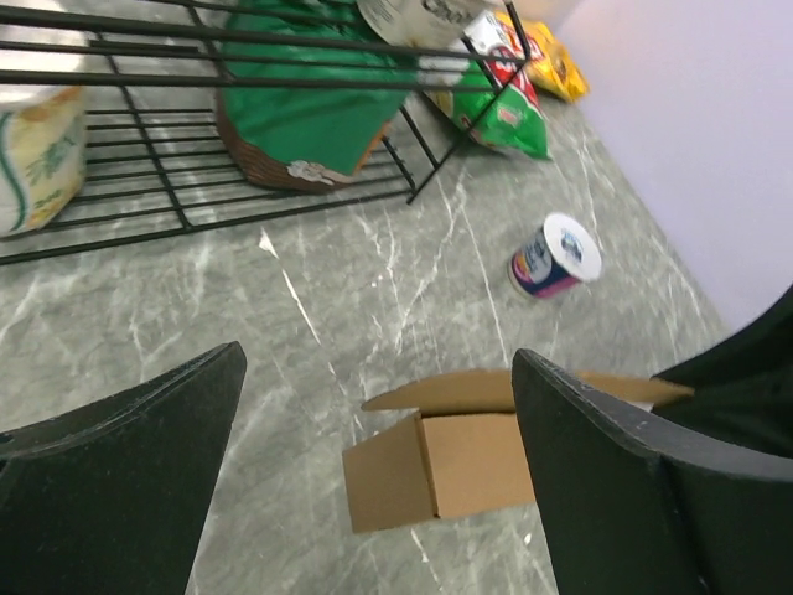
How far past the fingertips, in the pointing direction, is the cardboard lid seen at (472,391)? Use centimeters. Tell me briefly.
Roughly 3.9 centimeters ahead of the tips.
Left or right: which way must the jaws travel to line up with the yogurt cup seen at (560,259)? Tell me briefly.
Right!
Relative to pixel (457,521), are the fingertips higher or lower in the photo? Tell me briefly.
In the photo, the fingertips appear higher than pixel (457,521).
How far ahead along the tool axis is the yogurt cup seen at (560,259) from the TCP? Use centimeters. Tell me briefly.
About 22.2 centimeters, forward only.
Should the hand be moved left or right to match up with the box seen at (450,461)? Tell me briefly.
Right, I think.
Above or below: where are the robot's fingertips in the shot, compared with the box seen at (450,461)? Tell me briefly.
In the shot, the robot's fingertips are above the box seen at (450,461).
